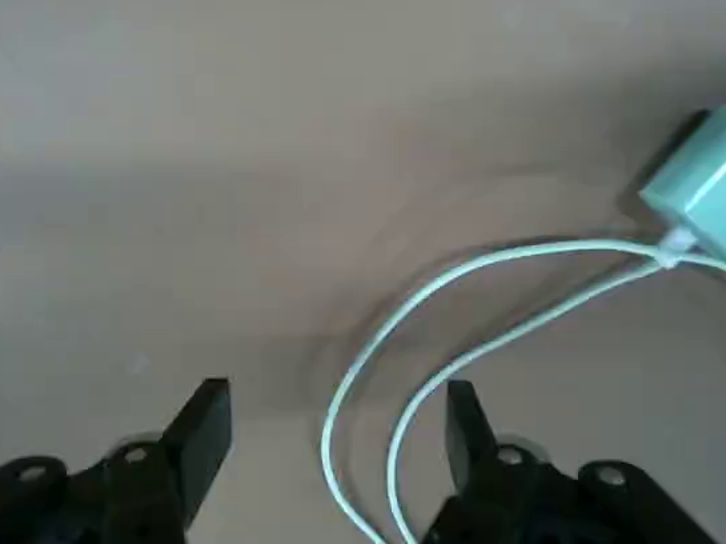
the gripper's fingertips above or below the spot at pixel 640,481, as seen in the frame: Above.
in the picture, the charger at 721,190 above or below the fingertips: Above.
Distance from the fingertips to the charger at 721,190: 0.153 m.
